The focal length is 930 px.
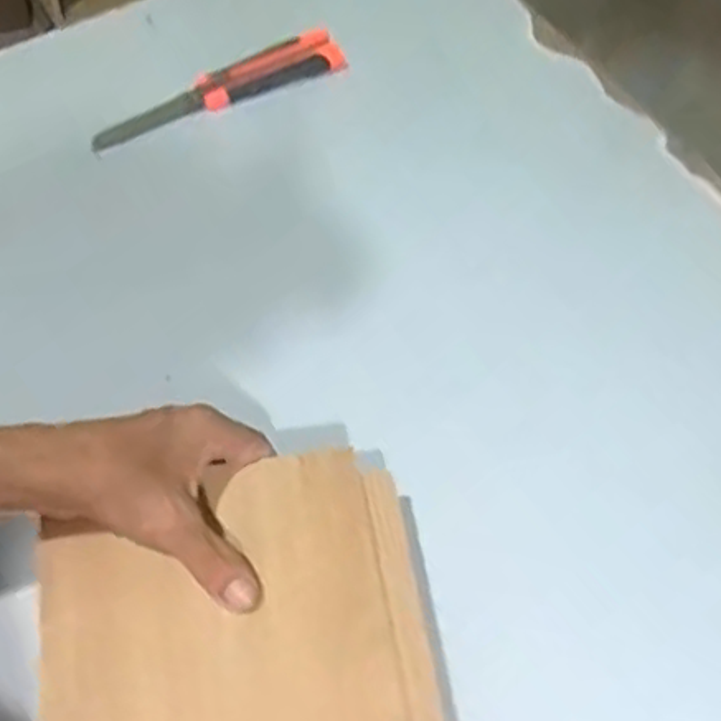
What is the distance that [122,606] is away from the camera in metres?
0.463

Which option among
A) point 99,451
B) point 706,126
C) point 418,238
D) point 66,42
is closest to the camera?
point 99,451

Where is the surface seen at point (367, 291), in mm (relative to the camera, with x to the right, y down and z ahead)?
(4, -48, 661)

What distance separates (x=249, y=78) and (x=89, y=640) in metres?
0.484

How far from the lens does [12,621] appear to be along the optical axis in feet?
1.699

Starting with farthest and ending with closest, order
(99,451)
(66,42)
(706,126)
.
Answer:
(706,126) > (66,42) > (99,451)

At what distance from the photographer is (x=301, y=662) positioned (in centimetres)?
45.6

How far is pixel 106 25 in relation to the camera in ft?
2.503

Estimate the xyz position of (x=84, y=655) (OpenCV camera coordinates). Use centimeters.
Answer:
(-13.7, 14.7, 44.8)

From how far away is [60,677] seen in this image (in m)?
0.442

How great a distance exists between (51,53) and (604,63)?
1943 mm

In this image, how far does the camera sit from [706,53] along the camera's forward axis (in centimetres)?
232.5

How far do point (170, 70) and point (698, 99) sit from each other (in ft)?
6.269

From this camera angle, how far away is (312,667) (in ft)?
1.494

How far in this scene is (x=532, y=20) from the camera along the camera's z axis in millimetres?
819

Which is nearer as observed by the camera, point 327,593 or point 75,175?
point 327,593

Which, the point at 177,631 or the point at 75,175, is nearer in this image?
the point at 177,631

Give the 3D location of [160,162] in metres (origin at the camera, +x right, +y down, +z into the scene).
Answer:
(-0.153, -0.150, 0.708)

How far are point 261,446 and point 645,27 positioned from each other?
85.45 inches

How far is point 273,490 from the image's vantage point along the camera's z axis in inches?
19.51

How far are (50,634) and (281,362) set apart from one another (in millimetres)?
244

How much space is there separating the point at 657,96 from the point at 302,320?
200.9 centimetres
